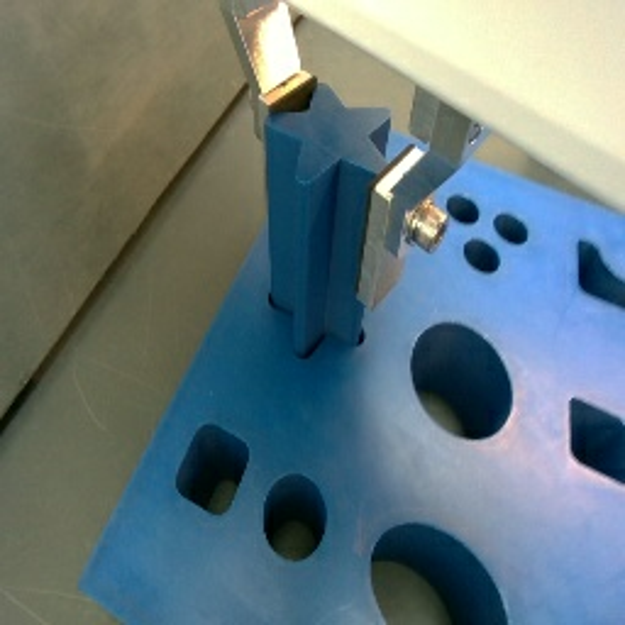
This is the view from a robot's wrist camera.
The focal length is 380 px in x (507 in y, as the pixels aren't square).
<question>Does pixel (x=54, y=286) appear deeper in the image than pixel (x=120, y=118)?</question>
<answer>Nope.</answer>
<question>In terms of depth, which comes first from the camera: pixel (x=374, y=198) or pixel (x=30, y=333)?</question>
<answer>Pixel (x=374, y=198).</answer>
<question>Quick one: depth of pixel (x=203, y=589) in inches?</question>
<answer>5.0 inches.</answer>
